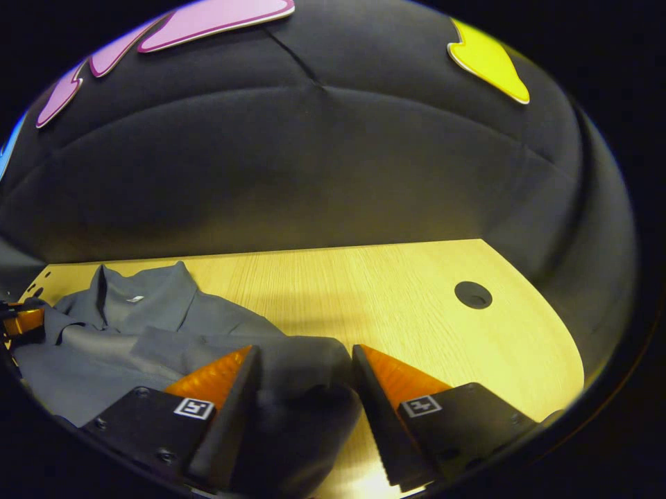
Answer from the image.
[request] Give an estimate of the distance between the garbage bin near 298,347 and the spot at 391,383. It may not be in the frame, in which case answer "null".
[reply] null
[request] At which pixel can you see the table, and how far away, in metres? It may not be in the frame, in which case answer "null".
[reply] 411,305, 0.223 m
